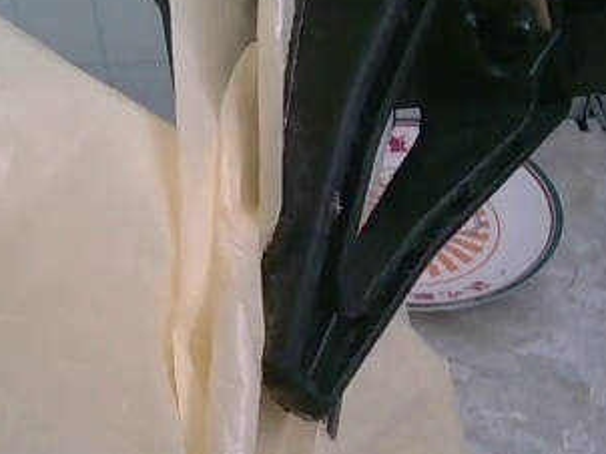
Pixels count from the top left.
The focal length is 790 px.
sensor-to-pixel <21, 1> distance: 670 millimeters
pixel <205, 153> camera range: 95 millimeters
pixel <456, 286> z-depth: 521 millimeters
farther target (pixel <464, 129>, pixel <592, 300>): Pixel <592, 300>
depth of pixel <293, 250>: 87 millimeters
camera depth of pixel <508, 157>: 126 millimeters
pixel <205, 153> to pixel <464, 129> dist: 52 millimeters
